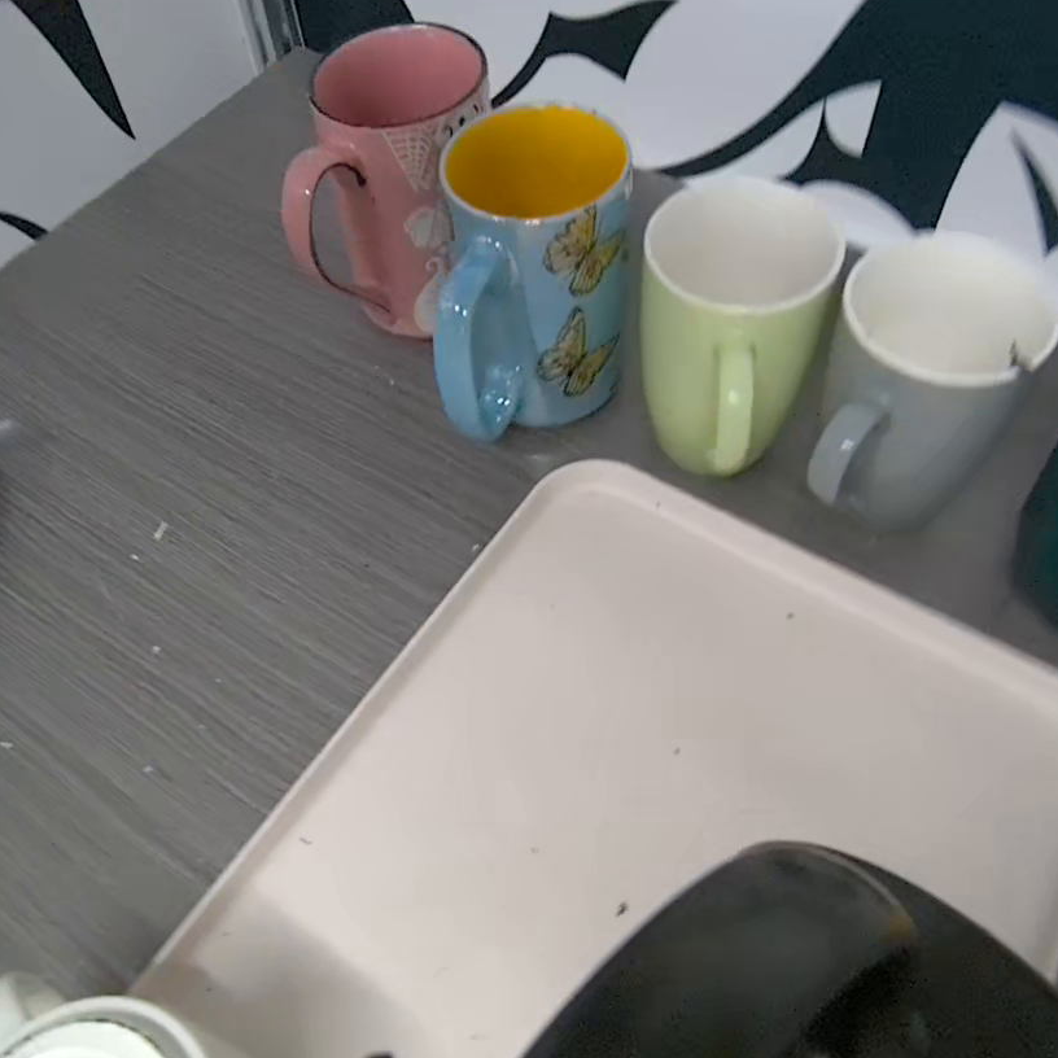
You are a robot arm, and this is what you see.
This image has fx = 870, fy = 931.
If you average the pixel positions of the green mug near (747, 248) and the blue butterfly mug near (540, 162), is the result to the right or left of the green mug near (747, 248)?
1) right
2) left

2) left

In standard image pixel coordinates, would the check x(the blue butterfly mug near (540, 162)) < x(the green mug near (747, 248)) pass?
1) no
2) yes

2) yes

